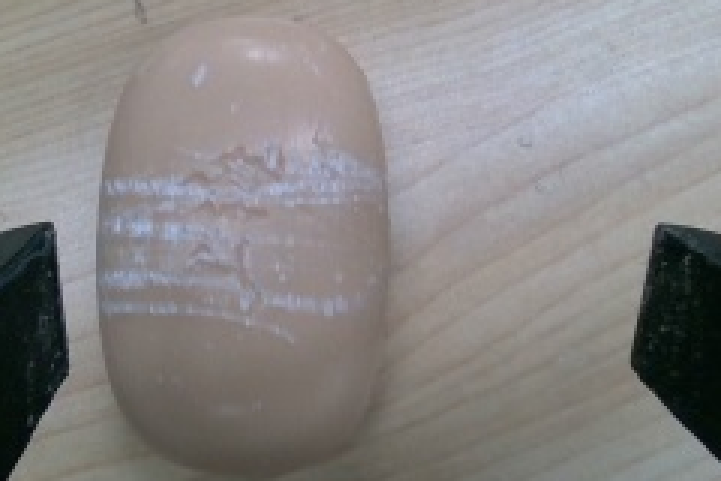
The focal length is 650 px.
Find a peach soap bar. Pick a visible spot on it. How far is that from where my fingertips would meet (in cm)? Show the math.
Where the fingertips would meet: at (338, 287), depth: about 11.4 cm
Peach soap bar: at (244, 242), depth: about 11.9 cm
Ahead = object depth - fingertip depth = 11.9 - 11.4 = 0.5 cm
Right of the fingertips: about -1.7 cm
Down from the fingertips: about -0.8 cm
Straight-line distance = sqrt(ahead^2 + right^2 + down^2) = sqrt(0.5^2 + (-1.7)^2 + (-0.8)^2) = 1.9 cm
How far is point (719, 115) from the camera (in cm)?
14.2
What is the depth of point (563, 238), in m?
0.142
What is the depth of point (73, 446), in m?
0.146
